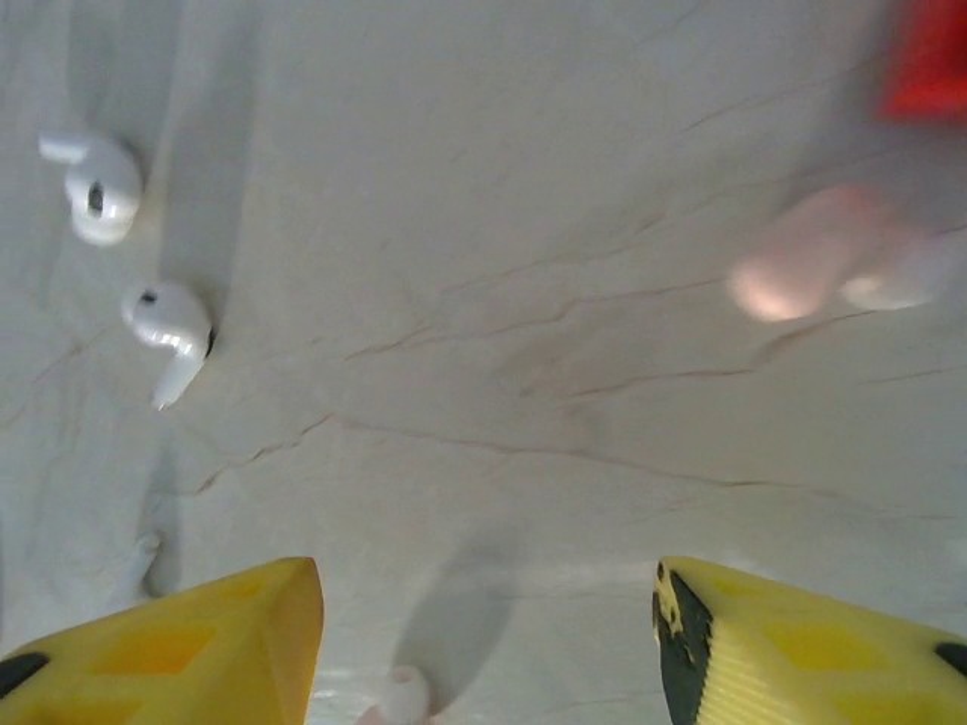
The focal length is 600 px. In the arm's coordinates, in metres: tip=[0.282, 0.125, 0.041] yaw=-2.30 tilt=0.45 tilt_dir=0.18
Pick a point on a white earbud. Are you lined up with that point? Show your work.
White earbud: at (101, 182)
Spot straight below the gripper: (540, 508)
Gap right in the picture: about -0.097 m
Gap up in the picture: about 0.069 m
Picture right, in the arm's axes = (cos(yaw), sin(yaw)) = (cos(-2.30), sin(-2.30)) = (-0.666, -0.746)
Picture up, in the arm's axes = (-sin(yaw), cos(yaw)) = (0.746, -0.666)
Move = gap right * picture right + gap up * picture up = -0.097 * (-0.666, -0.746) + 0.069 * (0.746, -0.666) = (0.116, 0.026) m
Target = tip + move = (0.282, 0.125) + (0.116, 0.026) = (0.398, 0.151) m
Length of the move = sqrt(0.116^2 + 0.026^2) = 0.119 m
Lined up (within 0.02 m)? 0.119 >= 0.02, so no
